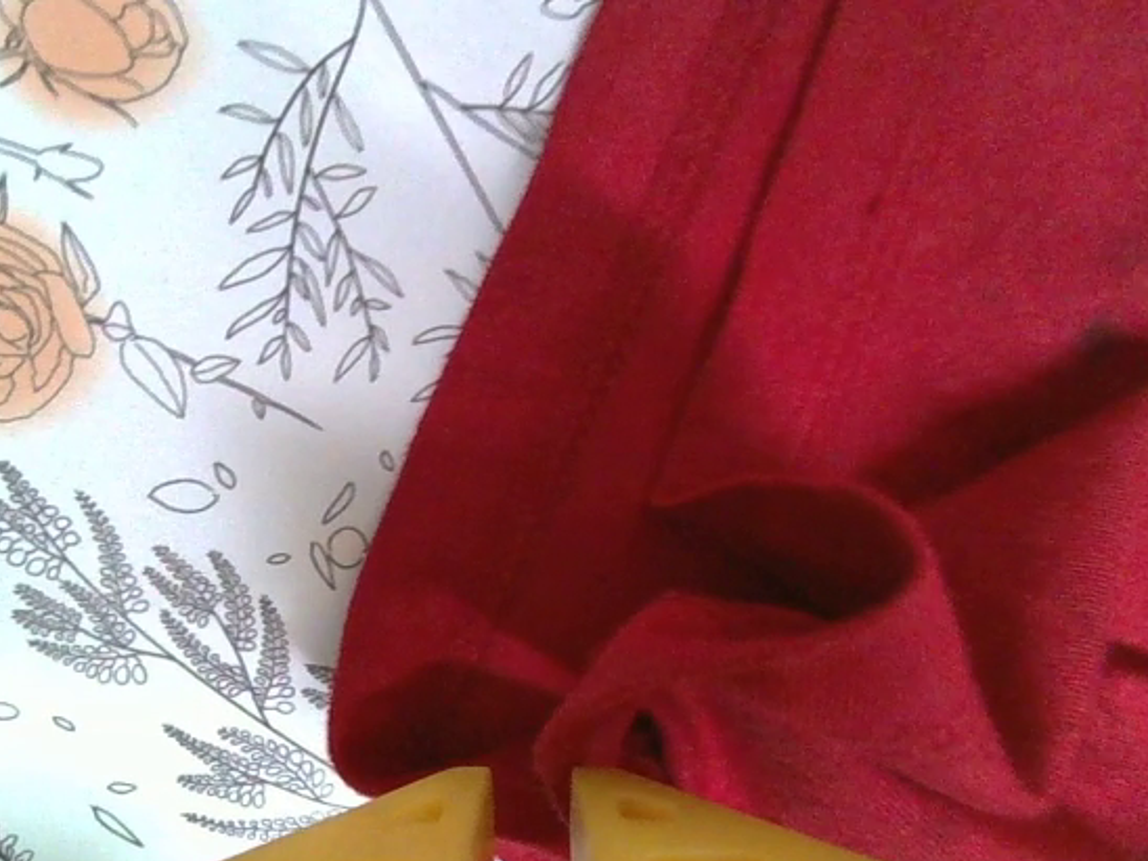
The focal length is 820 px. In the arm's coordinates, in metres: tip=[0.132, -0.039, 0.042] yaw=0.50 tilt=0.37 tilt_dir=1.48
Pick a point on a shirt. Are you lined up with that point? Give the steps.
Shirt: at (826, 315)
Going straight down, the gripper lands at: (489, 702)
Offset right in the image ≈ 0.055 m
Offset up in the image ≈ 0.057 m
Image right, in the arm's axes = (cos(yaw), sin(yaw)) = (cos(0.50), sin(0.50)) = (0.878, 0.479)
Image up, in the arm's axes = (-sin(yaw), cos(yaw)) = (-0.479, 0.878)
Move = offset right × image right + offset up × image up = 0.055 × (0.878, 0.479) + 0.057 × (-0.479, 0.878) = (0.021, 0.076) m
New position = tip + move = (0.132, -0.039) + (0.021, 0.076) = (0.153, 0.037) m
Distance to move = √(0.021² + 0.076²) = 0.079 m
Lined up (within 0.02 m)? 0.079 ≥ 0.02, so no
